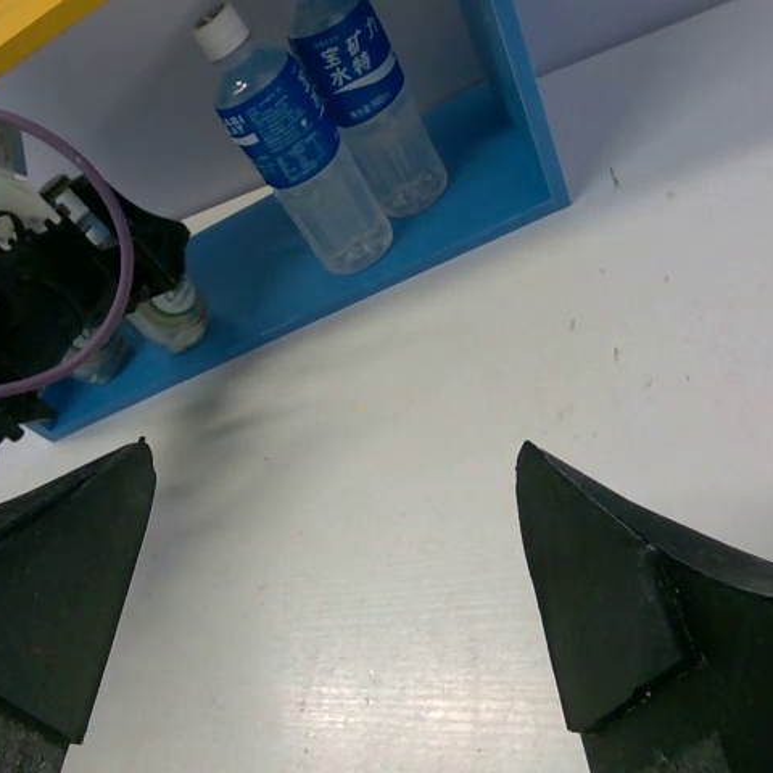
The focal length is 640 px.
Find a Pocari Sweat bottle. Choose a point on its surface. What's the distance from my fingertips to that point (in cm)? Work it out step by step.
Where the fingertips would meet: at (331, 462), depth: about 14.9 cm
Pocari Sweat bottle: at (271, 111), depth: about 40.5 cm
Ahead = object depth - fingertip depth = 40.5 - 14.9 = 25.6 cm
Right of the fingertips: about -4.8 cm
Down from the fingertips: about -19.3 cm
Straight-line distance = sqrt(ahead^2 + right^2 + down^2) = sqrt(25.6^2 + (-4.8)^2 + (-19.3)^2) = 32.4 cm
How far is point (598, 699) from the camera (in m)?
0.098
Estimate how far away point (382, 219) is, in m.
0.498
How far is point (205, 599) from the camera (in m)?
0.419
